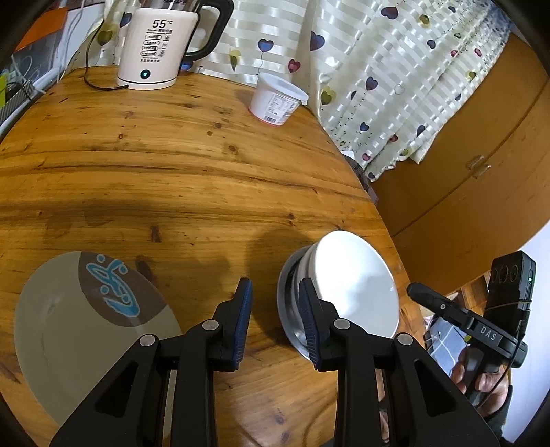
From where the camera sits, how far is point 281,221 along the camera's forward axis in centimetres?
27.3

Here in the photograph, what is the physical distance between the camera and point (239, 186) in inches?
10.62

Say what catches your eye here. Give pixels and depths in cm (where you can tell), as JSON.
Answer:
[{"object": "white lidded tub", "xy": [275, 103], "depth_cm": 36.7}, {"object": "white electric kettle", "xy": [155, 48]}, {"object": "steel bowl", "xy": [292, 327], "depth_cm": 15.5}, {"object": "white bowl", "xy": [354, 285], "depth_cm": 16.9}]

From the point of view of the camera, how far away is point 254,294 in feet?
0.663

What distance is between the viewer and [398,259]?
380 mm

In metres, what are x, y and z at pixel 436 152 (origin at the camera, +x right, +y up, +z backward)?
(0.784, 0.376, -0.741)

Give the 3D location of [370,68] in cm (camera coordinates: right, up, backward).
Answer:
(31.7, 53.2, -48.7)

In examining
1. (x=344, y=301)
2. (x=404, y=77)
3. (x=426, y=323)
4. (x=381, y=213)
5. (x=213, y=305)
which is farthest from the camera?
(x=381, y=213)

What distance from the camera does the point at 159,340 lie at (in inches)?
2.70

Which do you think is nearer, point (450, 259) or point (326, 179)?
point (326, 179)

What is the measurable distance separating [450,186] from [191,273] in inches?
41.48

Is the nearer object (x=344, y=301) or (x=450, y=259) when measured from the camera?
(x=344, y=301)

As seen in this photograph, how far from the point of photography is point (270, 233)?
0.253 metres

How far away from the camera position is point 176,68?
0.312 m

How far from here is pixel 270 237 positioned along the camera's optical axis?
0.820 ft

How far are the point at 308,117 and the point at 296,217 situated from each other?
439mm

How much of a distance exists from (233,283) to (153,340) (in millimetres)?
132

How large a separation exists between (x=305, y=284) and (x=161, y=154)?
240mm
